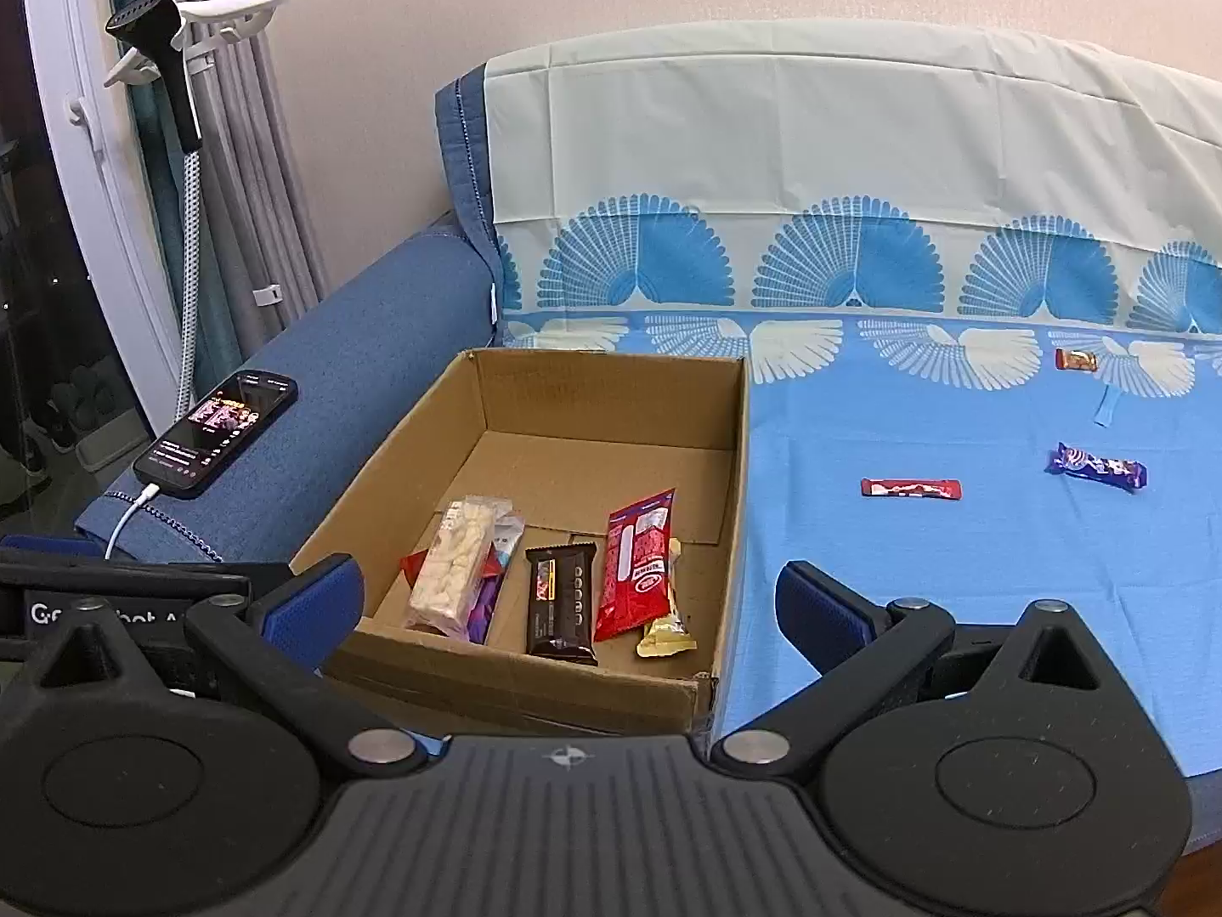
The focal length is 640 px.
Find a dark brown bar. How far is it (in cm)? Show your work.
Pixel: (562, 599)
Opposite edges: (528, 603), (592, 603)
Apparent size = 592 − 528 = 64 px
Physical size ≈ 4.7 cm
Depth = focal length × physical size ÷ apparent size = 640 × 4.7 ÷ 64 = 47.0 cm
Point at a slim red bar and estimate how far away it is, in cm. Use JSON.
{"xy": [909, 489], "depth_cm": 55.4}
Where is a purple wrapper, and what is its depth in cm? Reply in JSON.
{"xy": [1095, 466], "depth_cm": 49.2}
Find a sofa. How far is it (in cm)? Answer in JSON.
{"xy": [373, 353], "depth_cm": 63.2}
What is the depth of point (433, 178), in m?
1.071
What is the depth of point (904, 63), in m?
0.656
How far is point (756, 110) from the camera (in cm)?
73.7
